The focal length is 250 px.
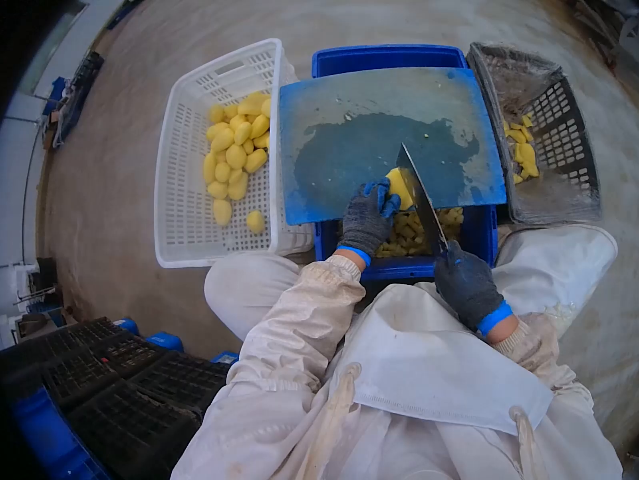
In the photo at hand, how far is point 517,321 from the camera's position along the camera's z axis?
0.234 metres

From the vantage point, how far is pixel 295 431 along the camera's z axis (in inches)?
5.70

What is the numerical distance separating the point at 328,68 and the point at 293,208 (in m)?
0.382

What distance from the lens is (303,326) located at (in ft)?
0.982

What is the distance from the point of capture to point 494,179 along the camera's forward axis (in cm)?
40.4

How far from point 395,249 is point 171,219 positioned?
69.6 centimetres

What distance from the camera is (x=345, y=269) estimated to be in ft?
1.179

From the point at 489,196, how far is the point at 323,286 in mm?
376

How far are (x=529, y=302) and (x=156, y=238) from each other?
874mm

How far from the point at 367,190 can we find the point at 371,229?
0.072 meters

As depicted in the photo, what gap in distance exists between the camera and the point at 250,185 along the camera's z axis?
87.1cm

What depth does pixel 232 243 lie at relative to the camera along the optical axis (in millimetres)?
896

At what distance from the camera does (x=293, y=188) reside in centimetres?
50.9

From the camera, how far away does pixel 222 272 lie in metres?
0.414

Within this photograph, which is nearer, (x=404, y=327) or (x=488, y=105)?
(x=404, y=327)

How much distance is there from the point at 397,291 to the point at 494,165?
14.42 inches

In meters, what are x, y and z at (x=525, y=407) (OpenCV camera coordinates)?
(0.171, 0.144, 0.117)

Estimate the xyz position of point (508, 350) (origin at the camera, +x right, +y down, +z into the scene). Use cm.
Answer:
(23.3, 13.9, 21.9)

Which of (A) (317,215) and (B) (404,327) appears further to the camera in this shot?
(A) (317,215)

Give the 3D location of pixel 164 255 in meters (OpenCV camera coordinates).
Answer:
(-0.456, 0.038, 0.614)
